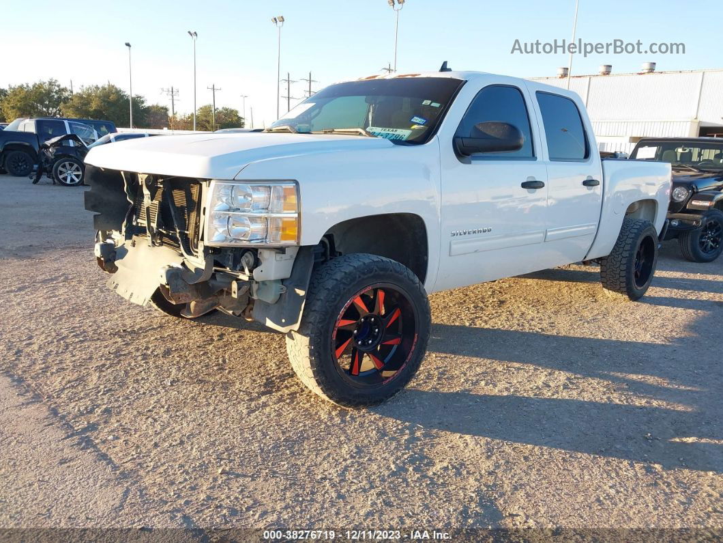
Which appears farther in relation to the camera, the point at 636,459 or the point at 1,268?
the point at 1,268

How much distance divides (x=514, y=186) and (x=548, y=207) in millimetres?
534

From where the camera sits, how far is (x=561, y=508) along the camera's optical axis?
2.57 m

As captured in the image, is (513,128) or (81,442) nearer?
(81,442)

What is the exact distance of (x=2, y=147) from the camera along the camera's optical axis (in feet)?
60.1

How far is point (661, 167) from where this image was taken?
20.5 feet

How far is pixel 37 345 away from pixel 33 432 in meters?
1.34

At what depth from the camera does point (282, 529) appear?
2375 millimetres

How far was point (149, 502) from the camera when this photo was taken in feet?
8.21

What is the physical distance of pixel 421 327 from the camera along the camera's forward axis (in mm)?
3555

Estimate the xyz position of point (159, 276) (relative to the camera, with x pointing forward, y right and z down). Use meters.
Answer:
(3.19, -1.07, 0.03)

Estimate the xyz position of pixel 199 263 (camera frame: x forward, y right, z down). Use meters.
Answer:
(3.15, -0.85, -0.04)

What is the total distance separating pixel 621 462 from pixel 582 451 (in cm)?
18

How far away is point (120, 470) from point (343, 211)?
5.41 feet

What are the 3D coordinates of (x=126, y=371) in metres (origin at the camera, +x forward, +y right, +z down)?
(3.81, -1.49, 0.63)

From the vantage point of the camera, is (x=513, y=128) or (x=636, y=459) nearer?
(x=636, y=459)

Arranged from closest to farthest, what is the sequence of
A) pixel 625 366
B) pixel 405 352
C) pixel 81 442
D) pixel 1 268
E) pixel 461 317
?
pixel 81 442 → pixel 405 352 → pixel 625 366 → pixel 461 317 → pixel 1 268

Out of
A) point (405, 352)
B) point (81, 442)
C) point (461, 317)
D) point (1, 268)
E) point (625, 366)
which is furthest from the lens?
point (1, 268)

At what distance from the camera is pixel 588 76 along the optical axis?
47.1 meters

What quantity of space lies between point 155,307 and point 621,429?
3442mm

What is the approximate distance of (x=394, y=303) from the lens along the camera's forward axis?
3.55m

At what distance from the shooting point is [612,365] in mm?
4231

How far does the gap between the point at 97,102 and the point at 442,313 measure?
67598 mm
